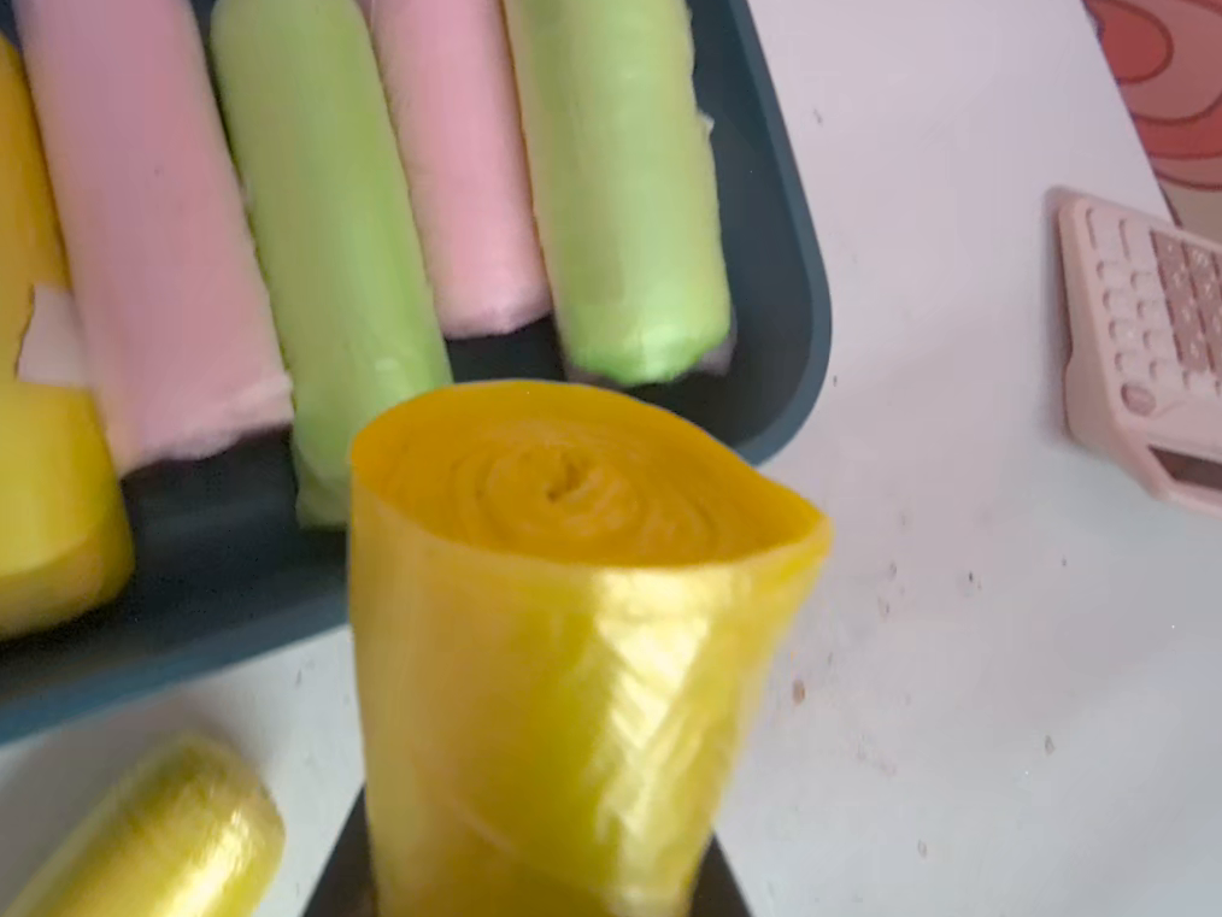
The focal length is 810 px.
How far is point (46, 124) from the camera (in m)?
0.215
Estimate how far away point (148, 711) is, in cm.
23.3
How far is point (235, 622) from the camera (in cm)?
18.2
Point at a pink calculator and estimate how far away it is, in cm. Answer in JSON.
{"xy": [1170, 394], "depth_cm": 36.2}
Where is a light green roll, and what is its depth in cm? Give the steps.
Pixel: (600, 28)
Edge pixels: (519, 100), (691, 73)
Size in pixels = √((691 - 519)² + (100 - 73)²) = 174 px
Actual size ≈ 5.0 cm
Depth = focal length × actual size / size in pixels = 810 × 5.0 / 174 = 23.3 cm
